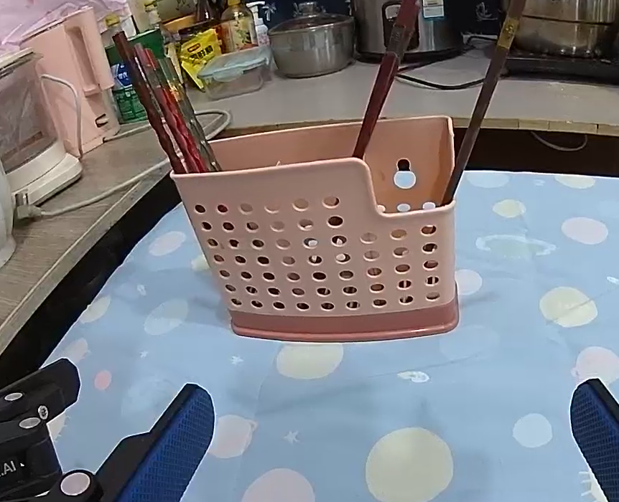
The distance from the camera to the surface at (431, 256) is twenty-eight centimetres.
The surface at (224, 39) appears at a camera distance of one hundred one centimetres.
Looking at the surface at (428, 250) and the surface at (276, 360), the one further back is the surface at (276, 360).
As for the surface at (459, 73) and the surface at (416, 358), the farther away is the surface at (459, 73).
